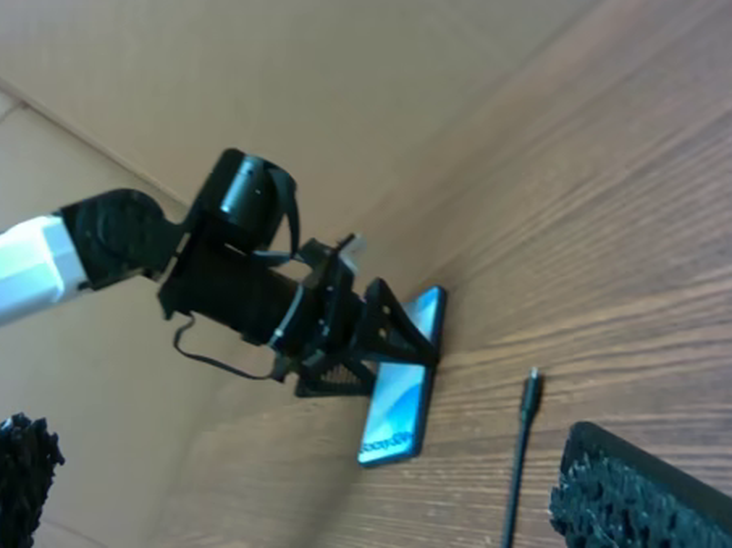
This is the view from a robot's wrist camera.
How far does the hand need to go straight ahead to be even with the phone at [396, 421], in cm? 25.1 cm
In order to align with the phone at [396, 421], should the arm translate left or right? right
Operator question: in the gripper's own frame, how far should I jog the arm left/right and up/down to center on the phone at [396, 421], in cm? right: 6.7 cm; down: 22.0 cm
